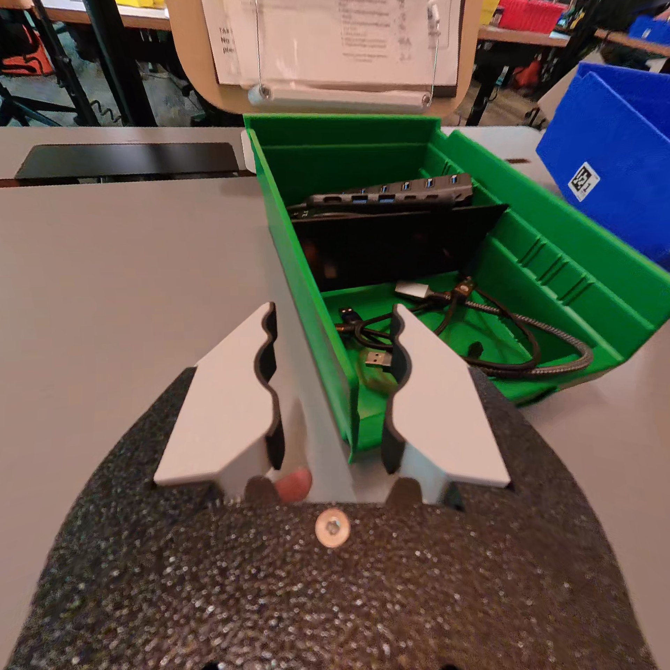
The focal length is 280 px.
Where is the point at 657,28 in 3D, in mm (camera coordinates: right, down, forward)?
(2329, -2218, 2032)

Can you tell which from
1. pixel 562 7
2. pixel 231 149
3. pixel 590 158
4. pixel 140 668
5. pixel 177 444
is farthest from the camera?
pixel 562 7

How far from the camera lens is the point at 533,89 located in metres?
4.146

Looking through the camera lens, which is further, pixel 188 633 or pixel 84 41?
pixel 84 41

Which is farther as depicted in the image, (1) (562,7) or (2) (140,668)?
(1) (562,7)

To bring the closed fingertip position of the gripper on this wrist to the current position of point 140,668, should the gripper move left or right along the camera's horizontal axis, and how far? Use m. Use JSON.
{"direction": "left", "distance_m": 0.025}

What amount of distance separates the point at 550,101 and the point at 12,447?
3798 mm

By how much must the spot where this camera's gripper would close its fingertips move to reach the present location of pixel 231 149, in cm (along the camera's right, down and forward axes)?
(-16.1, -27.5, 28.5)

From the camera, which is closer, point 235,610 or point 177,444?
point 235,610

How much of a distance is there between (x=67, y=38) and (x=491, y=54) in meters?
3.792

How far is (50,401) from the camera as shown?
187mm

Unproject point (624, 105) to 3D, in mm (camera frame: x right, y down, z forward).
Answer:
(311, -248, 303)

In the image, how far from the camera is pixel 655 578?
0.534 feet

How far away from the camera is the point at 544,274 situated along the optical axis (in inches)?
8.96

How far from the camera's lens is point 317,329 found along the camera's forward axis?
0.496 feet

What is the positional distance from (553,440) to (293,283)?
224 millimetres

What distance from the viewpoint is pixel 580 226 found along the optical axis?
0.201 meters

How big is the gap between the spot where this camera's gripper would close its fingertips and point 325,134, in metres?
0.221

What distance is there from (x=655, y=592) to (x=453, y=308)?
0.672 ft

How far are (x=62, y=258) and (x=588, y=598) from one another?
0.387 metres

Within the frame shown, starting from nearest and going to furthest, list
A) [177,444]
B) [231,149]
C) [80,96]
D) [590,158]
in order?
[177,444], [590,158], [231,149], [80,96]

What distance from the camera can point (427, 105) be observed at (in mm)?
340

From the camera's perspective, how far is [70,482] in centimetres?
16.2

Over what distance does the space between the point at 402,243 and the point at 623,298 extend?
15.4 cm

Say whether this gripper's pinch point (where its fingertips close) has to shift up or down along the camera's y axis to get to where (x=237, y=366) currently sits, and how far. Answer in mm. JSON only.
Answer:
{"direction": "down", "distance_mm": 25}

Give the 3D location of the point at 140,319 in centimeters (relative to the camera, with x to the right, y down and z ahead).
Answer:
(-16.1, -1.3, 23.3)

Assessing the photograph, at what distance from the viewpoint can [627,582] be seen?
0.160 metres
